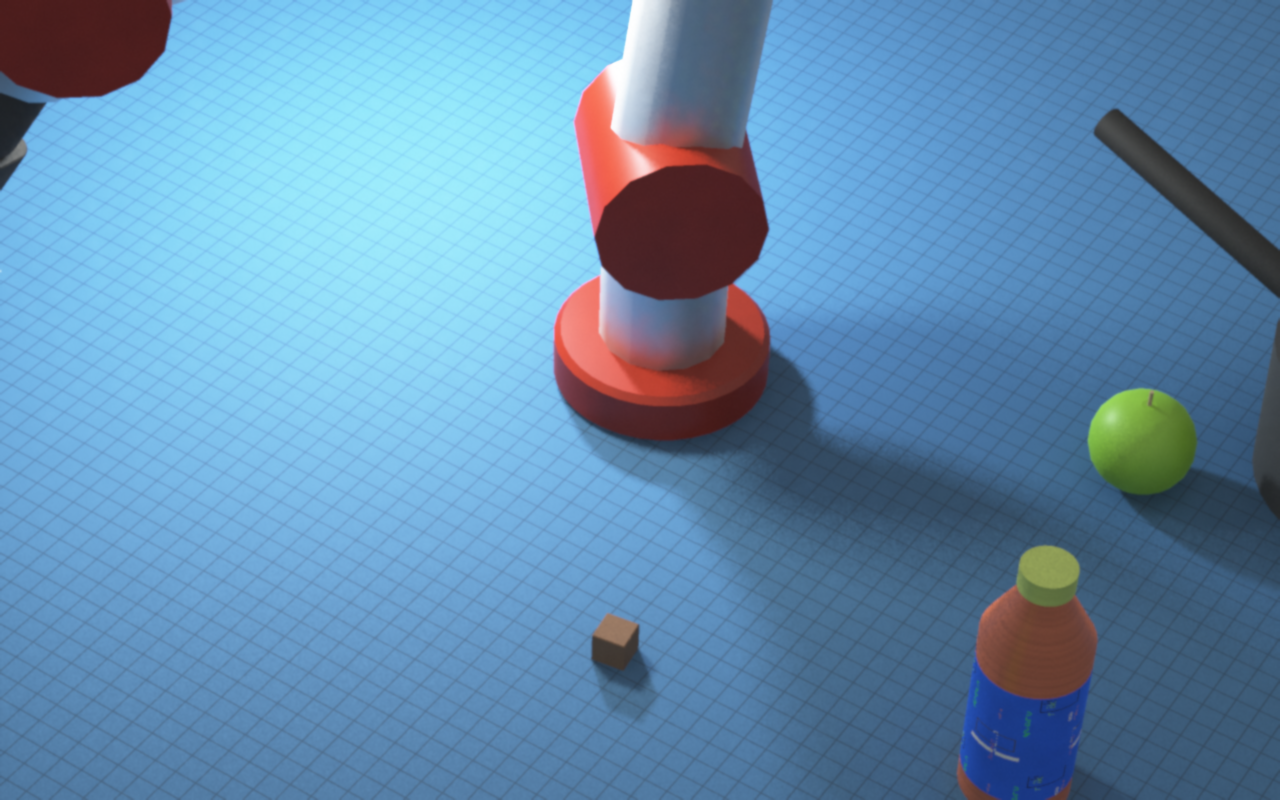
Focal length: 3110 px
What depth does the camera see the bottle at (1029, 685) at? roughly 1.57 meters
Which would the camera see as farther away: the surface at (567, 183) or the cube at (615, 641)? the surface at (567, 183)
Please report the distance between the lens and the surface at (1021, 620). roughly 1.56 meters
The surface at (658, 300) is how far from the camera? roughly 1.80 meters
What's the distance from my viewpoint to the surface at (1178, 502)? roughly 1.82 meters
